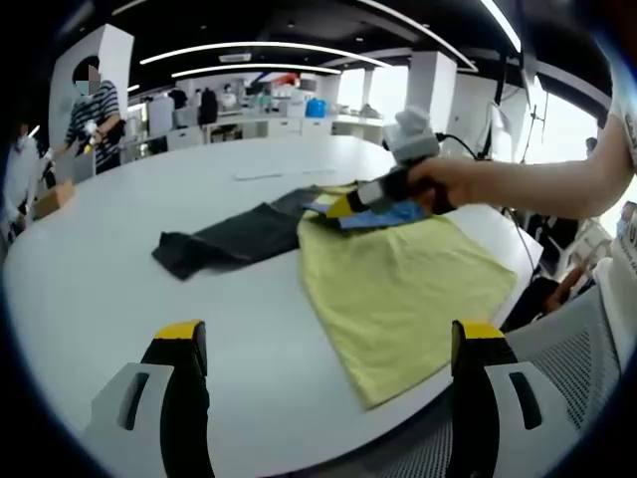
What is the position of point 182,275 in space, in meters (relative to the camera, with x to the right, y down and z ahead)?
(-0.197, 0.053, 0.236)

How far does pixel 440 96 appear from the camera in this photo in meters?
2.992

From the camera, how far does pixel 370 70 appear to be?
441.2cm

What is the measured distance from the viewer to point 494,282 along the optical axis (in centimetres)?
27.6

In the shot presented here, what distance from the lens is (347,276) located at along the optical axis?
27.2 centimetres

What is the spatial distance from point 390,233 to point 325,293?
0.593ft

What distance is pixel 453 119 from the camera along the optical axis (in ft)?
11.568

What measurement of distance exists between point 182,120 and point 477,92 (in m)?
5.100

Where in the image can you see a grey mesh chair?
[577, 358]

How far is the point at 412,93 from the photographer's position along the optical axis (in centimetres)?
332.3

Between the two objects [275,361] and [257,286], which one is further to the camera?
[257,286]

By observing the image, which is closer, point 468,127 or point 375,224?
point 375,224

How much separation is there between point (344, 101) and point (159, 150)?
16.791ft

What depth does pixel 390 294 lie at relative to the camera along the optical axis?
251 millimetres

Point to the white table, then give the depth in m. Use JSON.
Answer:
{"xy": [149, 289], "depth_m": 0.204}

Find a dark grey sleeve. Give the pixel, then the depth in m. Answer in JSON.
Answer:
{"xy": [235, 239], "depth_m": 0.309}

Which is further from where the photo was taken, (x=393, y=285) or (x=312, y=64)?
(x=312, y=64)

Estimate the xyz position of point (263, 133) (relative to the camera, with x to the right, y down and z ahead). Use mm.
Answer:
(-809, -1288, 2366)

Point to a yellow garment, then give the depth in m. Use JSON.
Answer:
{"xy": [398, 279], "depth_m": 0.274}

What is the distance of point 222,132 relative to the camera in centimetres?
384.9

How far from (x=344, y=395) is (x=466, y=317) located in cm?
18.7
